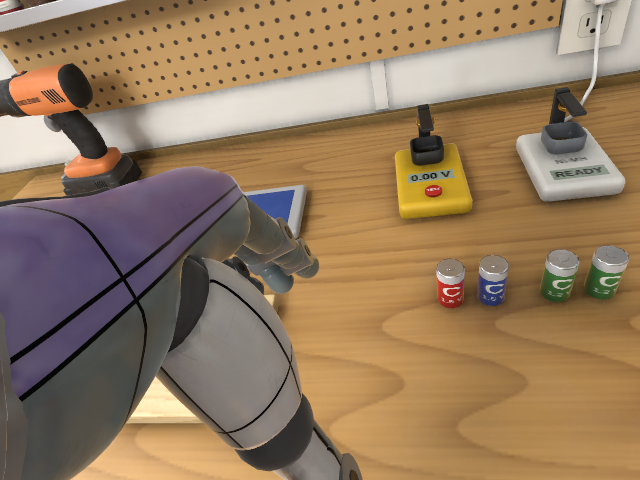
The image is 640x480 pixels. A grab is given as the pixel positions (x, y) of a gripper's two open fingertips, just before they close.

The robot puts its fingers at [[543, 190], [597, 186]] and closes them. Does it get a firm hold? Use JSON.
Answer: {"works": false, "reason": "too_narrow"}

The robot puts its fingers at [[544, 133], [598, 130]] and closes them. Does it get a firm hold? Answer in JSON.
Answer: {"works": true}

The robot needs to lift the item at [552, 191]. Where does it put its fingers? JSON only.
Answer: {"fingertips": [[540, 131], [593, 123]]}

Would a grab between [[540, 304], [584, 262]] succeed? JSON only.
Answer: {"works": false, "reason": "blocked"}

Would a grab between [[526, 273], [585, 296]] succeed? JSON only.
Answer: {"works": true}

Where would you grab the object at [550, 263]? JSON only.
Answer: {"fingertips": [[532, 254], [574, 310]]}

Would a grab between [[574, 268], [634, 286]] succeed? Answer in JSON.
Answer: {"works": true}

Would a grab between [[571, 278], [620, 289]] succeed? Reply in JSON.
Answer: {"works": false, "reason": "blocked"}

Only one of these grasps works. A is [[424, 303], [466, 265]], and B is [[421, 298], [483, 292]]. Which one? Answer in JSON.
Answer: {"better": "A", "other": "blocked"}

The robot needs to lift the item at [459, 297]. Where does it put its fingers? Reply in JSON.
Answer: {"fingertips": [[435, 264], [460, 315]]}

